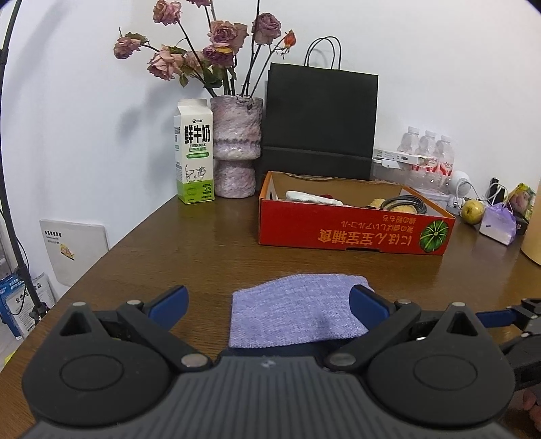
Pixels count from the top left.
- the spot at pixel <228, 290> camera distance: 27.3 cm
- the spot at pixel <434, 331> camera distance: 6.6 cm
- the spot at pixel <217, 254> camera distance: 34.5 cm
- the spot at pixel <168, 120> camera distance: 63.2 cm
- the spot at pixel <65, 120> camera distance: 62.1 cm
